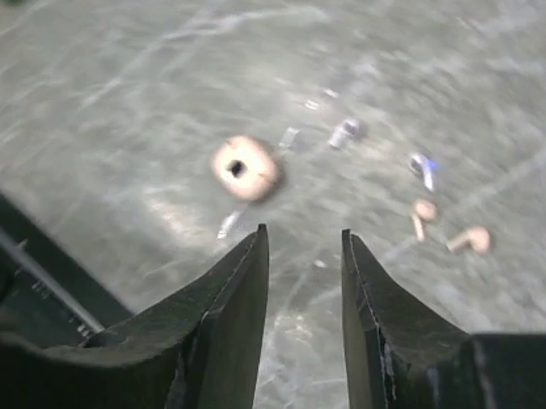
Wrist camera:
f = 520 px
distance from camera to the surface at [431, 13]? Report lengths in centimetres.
The surface at [431, 13] sits about 41.2 cm away.
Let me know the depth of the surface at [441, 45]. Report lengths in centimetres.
Somewhere near 40.6 cm.
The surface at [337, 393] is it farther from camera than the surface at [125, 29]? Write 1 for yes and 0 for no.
0
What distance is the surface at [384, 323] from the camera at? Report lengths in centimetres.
Close to 8.2 cm.
